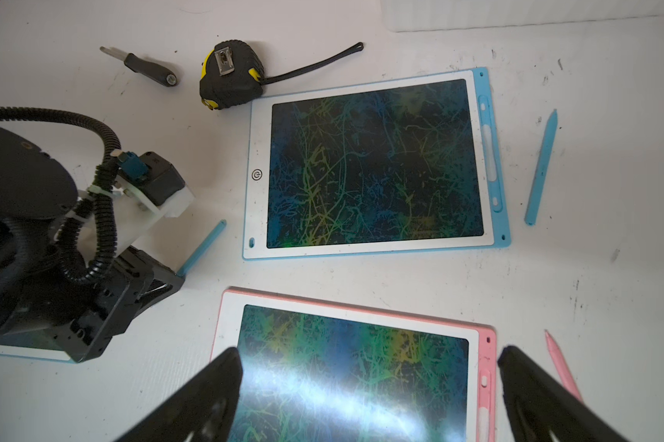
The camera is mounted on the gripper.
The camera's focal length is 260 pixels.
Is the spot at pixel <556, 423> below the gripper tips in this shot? yes
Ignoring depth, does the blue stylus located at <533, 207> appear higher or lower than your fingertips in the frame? higher
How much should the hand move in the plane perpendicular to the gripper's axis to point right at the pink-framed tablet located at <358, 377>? 0.7 centimeters left; 15.0 centimeters down
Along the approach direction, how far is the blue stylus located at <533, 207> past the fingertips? 17.3 centimeters
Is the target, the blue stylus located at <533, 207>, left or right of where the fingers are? right
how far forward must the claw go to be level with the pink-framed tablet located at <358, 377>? 9.6 centimeters
